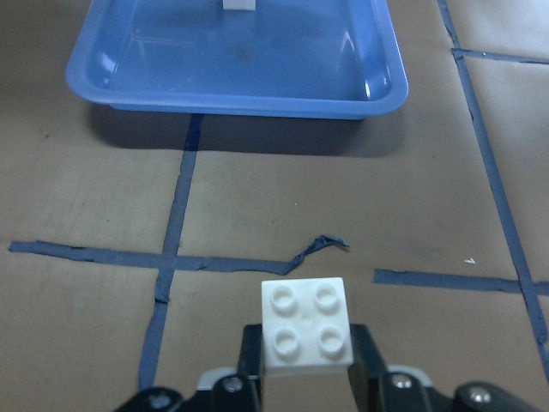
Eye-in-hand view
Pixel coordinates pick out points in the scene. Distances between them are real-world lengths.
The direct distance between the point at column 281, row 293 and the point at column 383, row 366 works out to 4.5 centimetres.
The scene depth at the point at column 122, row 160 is 31.0 centimetres.
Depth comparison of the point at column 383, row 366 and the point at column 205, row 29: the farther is the point at column 205, row 29.
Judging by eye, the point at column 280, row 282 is 14.9 centimetres from the camera.
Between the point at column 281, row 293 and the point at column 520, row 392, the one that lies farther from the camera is the point at column 520, row 392.
